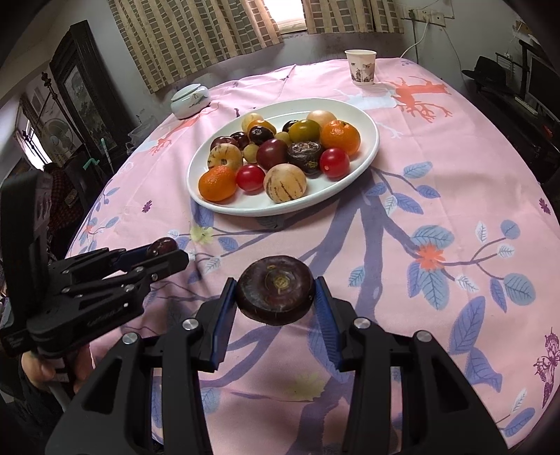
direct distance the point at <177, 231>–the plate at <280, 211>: 14.6 cm.
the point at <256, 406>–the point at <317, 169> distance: 22.9 cm.
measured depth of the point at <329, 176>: 21.5 cm.
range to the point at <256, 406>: 11.3 cm.
